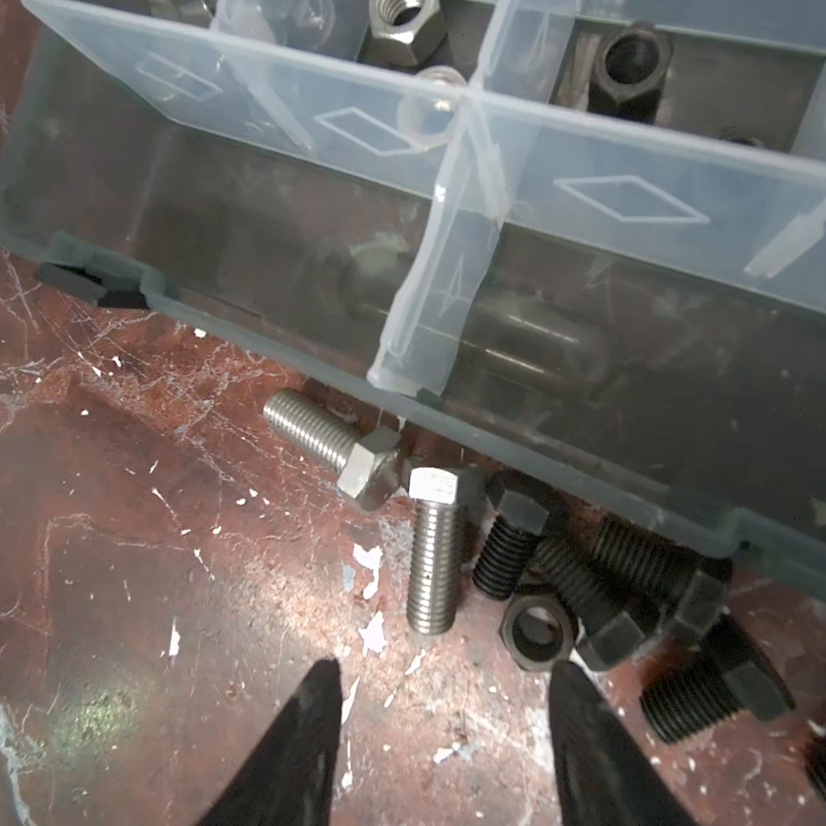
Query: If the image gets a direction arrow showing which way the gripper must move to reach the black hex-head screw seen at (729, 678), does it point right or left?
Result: right
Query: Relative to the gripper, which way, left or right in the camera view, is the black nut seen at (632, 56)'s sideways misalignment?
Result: right
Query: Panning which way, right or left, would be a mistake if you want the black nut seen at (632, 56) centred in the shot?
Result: left
